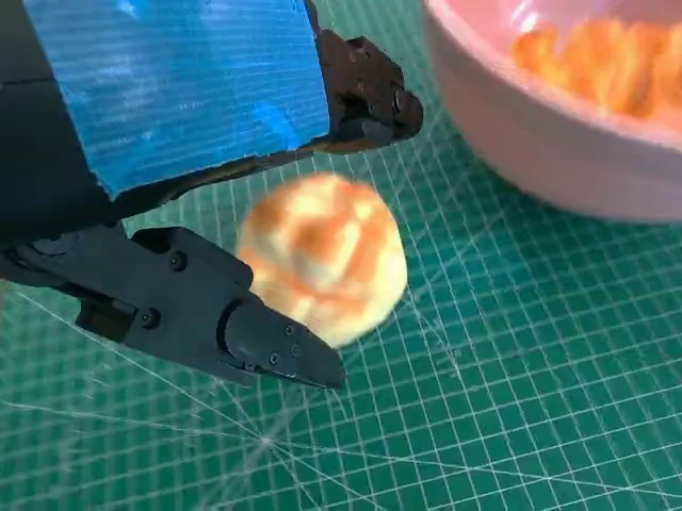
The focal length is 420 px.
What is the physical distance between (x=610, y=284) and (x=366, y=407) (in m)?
0.130

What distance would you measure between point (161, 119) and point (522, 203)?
0.674ft

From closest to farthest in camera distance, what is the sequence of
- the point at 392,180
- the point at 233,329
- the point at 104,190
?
the point at 104,190, the point at 233,329, the point at 392,180

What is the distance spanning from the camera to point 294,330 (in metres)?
0.110

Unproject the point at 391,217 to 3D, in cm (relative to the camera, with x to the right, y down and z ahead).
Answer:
(2.3, -1.8, 18.9)

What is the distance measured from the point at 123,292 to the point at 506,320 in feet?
0.552

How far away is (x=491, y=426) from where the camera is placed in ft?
0.574

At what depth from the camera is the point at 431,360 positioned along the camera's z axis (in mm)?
189

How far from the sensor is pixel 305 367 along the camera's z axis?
4.47 inches

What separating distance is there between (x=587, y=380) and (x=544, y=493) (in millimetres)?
51

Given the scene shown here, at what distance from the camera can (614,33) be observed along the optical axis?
0.190 m

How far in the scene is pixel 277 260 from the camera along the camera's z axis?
17.2cm

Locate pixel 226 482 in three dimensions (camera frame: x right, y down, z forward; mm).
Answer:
(-47, 94, 173)

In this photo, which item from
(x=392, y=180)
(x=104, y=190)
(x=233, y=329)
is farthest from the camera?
(x=392, y=180)

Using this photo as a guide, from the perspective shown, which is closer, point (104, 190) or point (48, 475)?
point (104, 190)

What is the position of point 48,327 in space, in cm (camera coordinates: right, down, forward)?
(-14.9, 3.5, 21.1)

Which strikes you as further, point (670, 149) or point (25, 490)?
point (25, 490)

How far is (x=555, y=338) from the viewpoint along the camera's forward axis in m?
0.189

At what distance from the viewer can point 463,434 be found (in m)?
0.174

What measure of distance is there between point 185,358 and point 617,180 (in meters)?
0.144

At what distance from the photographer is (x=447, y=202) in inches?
8.90

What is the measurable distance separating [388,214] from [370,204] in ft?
0.038

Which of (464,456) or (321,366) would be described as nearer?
(321,366)
